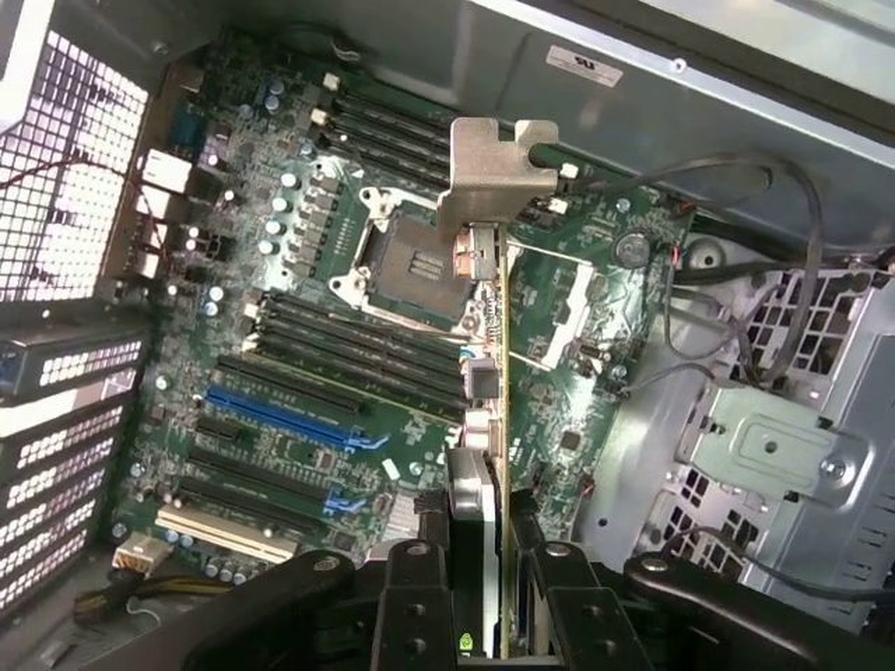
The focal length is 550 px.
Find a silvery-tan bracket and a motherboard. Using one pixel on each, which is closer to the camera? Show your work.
Silvery-tan bracket: pixel (495, 181), depth ≈ 12.4 cm
Motherboard: pixel (315, 380), depth ≈ 33.6 cm
Depths: 12.4 < 33.6
Closer: silvery-tan bracket
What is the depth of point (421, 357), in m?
0.34
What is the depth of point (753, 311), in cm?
32.1
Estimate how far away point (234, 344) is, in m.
0.34
